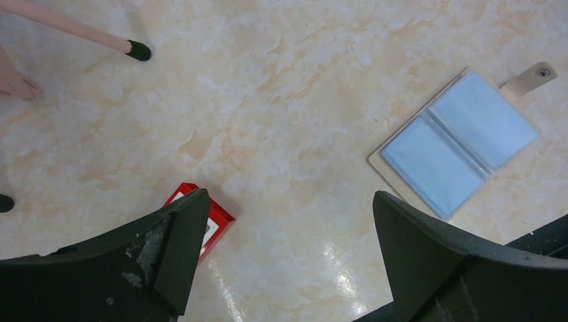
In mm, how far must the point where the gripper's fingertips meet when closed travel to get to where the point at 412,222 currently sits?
65

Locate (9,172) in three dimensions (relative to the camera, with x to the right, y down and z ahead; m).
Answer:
(-0.333, 0.013, 0.341)

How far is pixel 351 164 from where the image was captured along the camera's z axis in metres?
0.317

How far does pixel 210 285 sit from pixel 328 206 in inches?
6.03

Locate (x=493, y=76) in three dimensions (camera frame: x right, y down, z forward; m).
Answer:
(0.228, -0.094, 0.318)

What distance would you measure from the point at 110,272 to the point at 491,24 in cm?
41.7

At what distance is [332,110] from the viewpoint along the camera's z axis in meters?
0.325

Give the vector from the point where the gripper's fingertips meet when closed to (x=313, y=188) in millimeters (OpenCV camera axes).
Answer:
(27, 11, 167)

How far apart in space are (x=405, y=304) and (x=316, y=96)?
10.06 inches

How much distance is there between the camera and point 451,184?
0.299 meters

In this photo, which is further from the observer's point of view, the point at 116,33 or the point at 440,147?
the point at 116,33

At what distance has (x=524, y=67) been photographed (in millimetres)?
317

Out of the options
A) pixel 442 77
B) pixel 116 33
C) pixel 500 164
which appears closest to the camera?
pixel 500 164

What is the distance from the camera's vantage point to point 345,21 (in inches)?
13.28

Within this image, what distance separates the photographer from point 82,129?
34.2cm

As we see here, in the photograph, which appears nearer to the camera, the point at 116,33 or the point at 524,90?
the point at 524,90

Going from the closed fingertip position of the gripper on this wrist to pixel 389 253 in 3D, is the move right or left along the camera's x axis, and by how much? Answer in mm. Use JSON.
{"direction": "right", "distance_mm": 43}

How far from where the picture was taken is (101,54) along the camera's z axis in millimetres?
352

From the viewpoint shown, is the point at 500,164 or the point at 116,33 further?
the point at 116,33

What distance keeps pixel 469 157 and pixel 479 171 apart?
1.7cm

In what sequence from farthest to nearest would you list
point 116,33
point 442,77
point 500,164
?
point 116,33 > point 442,77 > point 500,164

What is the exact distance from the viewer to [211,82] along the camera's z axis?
0.338 m

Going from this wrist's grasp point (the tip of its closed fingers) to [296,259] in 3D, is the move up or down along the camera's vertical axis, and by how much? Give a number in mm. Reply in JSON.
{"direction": "down", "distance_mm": 85}

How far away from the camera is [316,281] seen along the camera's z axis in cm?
30.4

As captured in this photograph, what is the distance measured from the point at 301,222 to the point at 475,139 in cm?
20.4

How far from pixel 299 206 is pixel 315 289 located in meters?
0.087

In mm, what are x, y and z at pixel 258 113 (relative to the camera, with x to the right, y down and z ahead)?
(-35, -55, 330)
